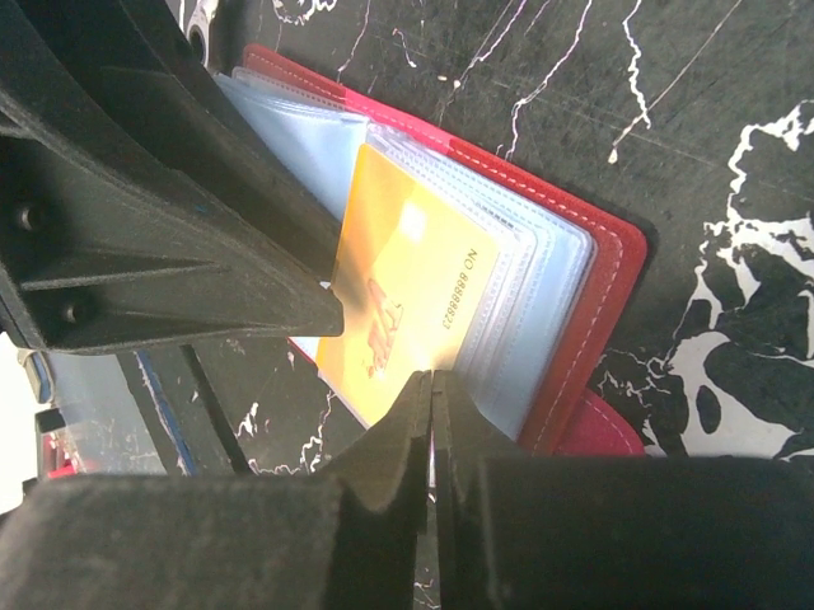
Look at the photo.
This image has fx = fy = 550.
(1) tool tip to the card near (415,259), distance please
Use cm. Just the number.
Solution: 3.3
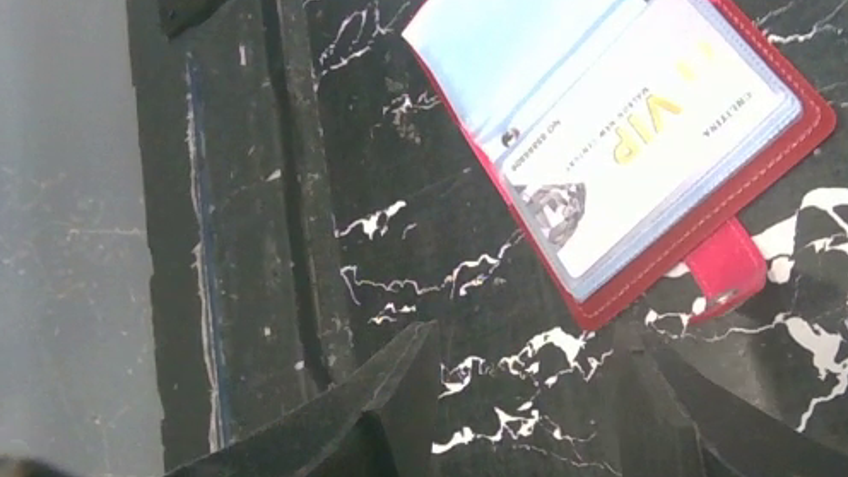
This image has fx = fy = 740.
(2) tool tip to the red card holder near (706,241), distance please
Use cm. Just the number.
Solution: 10.0
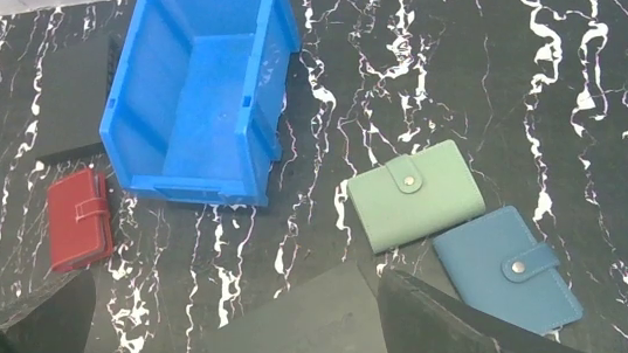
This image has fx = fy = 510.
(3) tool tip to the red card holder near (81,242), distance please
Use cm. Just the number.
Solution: 44.6
